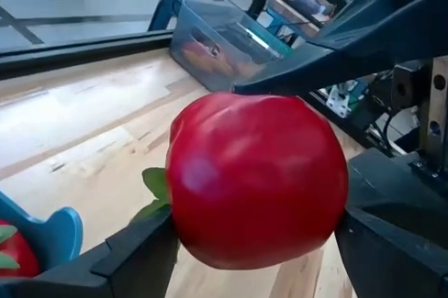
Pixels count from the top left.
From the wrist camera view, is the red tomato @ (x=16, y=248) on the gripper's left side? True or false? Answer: true
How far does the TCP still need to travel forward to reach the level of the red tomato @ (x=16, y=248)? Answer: 0.8 inches
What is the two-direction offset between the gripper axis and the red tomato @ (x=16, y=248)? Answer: left by 4.4 inches, down by 1.1 inches
